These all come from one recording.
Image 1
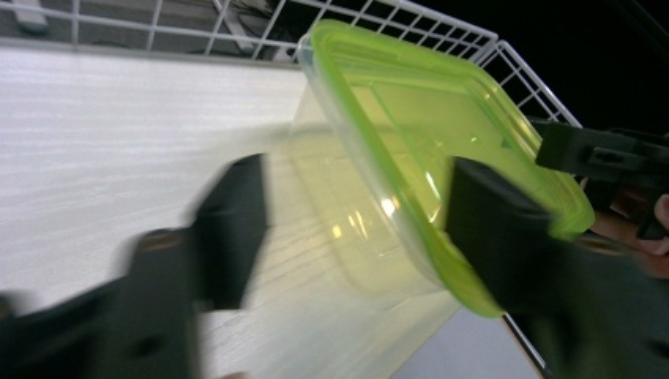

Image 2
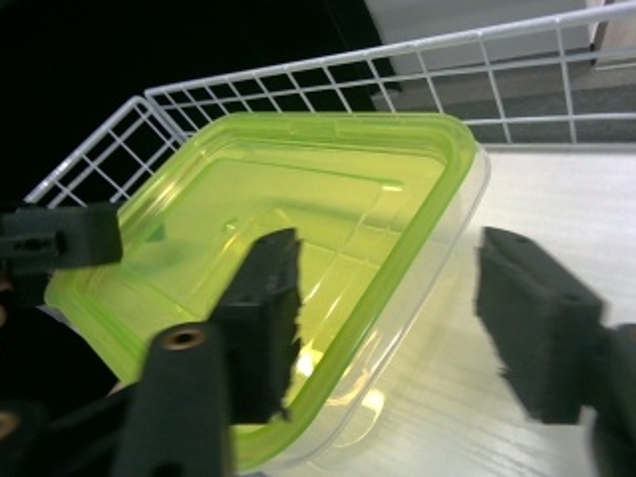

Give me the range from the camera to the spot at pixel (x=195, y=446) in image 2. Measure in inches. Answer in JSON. {"result_in": 2.1}
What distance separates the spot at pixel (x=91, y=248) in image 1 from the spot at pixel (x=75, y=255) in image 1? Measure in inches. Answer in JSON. {"result_in": 0.4}
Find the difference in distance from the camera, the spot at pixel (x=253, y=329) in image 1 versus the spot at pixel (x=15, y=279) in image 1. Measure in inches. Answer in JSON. {"result_in": 2.6}
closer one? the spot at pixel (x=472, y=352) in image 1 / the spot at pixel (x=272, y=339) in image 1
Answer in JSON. {"result": "spot at pixel (x=272, y=339) in image 1"}
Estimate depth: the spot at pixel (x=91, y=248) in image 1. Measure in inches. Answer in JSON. {"result_in": 10.0}
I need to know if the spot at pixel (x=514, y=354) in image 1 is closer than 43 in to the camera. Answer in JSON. {"result": true}
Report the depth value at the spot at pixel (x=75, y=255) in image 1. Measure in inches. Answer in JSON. {"result_in": 9.7}
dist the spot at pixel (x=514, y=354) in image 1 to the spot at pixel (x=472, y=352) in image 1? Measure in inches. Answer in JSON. {"result_in": 3.7}
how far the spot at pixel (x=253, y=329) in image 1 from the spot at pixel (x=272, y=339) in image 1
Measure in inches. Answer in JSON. {"result_in": 0.7}
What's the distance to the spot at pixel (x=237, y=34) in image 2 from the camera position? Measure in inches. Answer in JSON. {"result_in": 43.5}
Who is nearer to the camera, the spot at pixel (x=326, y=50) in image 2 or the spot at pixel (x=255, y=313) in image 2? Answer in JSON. {"result": "spot at pixel (x=255, y=313) in image 2"}
